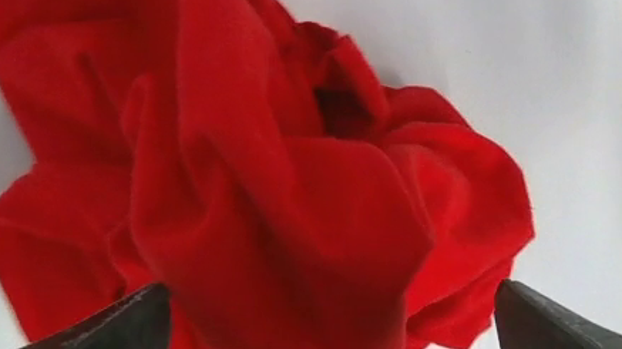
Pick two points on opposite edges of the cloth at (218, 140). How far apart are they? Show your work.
Physical size ≈ 17.3 cm
Opposite edges: (27, 335), (329, 28)
Apparent size = √((329 - 27)² + (335 - 28)²) = 431 px
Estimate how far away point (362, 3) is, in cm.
27.5
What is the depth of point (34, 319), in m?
0.218
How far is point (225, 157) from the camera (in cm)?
14.9
